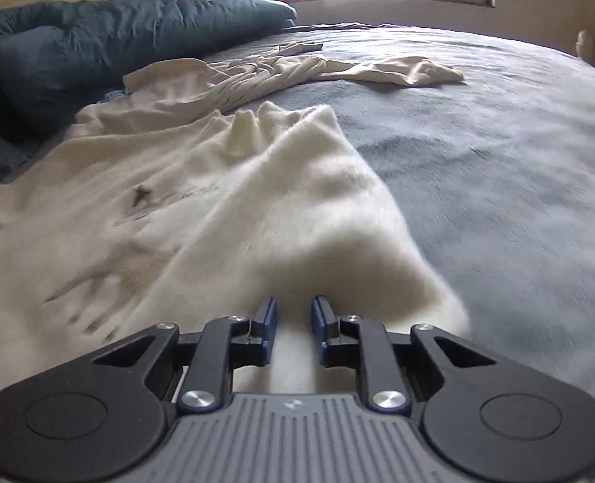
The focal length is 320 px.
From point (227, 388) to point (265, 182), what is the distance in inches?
6.60

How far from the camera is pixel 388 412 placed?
0.056m

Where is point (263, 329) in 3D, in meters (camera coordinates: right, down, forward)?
(-0.011, 0.029, 0.103)

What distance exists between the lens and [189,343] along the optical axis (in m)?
0.086

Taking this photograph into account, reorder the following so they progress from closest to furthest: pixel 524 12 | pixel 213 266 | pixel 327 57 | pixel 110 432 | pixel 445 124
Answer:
pixel 110 432
pixel 213 266
pixel 445 124
pixel 327 57
pixel 524 12

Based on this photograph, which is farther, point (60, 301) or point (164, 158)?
point (164, 158)

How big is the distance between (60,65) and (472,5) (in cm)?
198.5

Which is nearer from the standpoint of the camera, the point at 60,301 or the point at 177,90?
the point at 60,301

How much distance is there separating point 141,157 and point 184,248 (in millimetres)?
230

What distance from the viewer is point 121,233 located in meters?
0.223

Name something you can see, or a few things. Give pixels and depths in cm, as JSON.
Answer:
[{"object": "crumpled cream garment", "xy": [288, 69], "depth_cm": 48.1}, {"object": "sweater", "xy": [157, 203], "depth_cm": 25.2}, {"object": "bed cover", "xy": [505, 177], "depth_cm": 23.2}, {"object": "teal duvet", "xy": [92, 38], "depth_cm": 58.3}]

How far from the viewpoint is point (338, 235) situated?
16.2 cm

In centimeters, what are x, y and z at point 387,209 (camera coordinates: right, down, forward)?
(5.1, -1.8, 17.9)

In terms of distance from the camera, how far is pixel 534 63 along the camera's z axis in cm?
55.1

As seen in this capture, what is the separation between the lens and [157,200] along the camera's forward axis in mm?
258

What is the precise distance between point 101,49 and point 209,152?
2.147 feet

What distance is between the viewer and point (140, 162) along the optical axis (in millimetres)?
334

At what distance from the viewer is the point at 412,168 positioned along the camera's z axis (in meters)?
0.258
